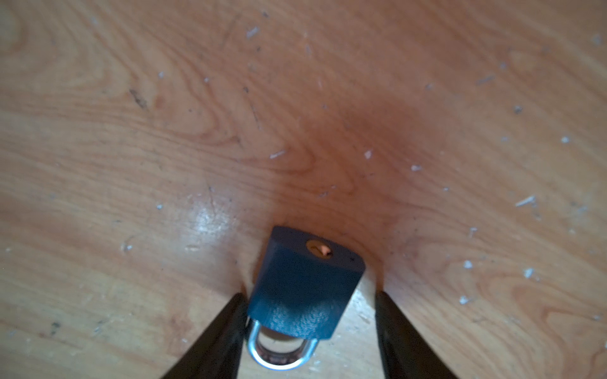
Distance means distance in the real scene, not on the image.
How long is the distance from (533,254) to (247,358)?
13.8 centimetres

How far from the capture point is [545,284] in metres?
0.093

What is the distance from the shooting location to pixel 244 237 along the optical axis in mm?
88

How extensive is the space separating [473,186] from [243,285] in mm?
102

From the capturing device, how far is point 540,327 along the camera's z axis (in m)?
0.100

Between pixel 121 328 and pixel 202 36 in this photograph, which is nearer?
pixel 202 36

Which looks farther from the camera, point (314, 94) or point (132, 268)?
point (132, 268)

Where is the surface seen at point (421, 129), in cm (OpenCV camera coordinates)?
(4.0, -1.7, 7.5)

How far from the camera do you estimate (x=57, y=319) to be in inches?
4.01

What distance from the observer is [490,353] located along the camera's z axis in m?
0.105

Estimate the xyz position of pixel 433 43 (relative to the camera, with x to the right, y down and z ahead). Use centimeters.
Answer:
(4.0, -4.1, 6.8)

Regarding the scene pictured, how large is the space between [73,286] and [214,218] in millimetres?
76

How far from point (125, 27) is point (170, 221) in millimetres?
64

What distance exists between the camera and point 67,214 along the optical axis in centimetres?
8.6

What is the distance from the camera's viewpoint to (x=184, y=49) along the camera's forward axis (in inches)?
2.72

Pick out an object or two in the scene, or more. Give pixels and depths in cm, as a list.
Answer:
- blue padlock (305, 282): 7.4 cm

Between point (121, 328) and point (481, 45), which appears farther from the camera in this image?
point (121, 328)

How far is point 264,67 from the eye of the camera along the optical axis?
0.231 feet
